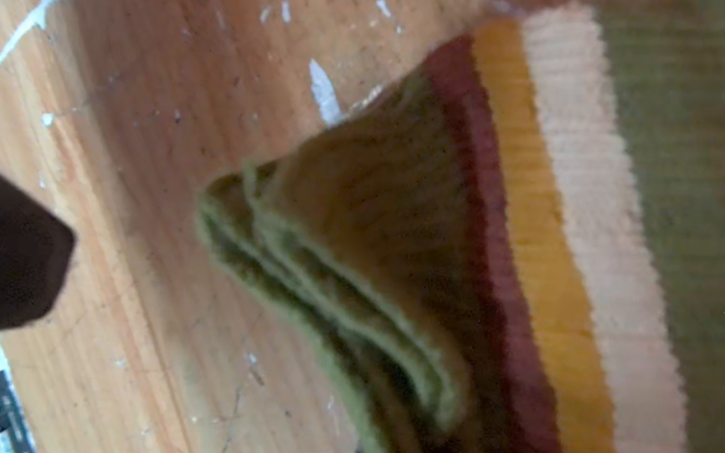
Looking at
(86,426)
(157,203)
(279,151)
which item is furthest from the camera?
(86,426)

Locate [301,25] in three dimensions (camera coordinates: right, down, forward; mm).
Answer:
(-11, -36, 102)

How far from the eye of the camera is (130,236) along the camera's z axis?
0.14 m

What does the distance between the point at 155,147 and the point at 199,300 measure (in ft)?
0.11

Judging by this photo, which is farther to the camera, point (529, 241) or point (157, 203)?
point (157, 203)

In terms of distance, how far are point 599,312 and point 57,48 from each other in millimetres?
134

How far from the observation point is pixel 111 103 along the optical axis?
0.436 feet

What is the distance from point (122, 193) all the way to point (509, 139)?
99 mm

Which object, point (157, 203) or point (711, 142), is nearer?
point (711, 142)

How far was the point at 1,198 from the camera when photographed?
9.7 centimetres

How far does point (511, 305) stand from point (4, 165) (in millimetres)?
145

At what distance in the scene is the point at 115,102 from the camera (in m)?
0.13

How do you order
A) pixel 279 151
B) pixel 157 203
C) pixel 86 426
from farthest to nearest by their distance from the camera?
pixel 86 426, pixel 157 203, pixel 279 151

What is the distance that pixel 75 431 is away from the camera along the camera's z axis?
17.0 centimetres

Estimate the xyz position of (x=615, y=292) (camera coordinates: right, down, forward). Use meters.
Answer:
(0.033, 0.007, 0.072)

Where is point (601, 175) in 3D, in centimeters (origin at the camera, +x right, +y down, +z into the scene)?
(3.0, -0.6, 6.8)

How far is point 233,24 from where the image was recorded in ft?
0.36

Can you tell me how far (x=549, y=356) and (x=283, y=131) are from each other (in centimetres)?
6.2

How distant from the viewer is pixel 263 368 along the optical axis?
0.420ft

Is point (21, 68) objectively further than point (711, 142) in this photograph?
Yes

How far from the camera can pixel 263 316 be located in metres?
0.12

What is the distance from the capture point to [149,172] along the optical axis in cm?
13.2
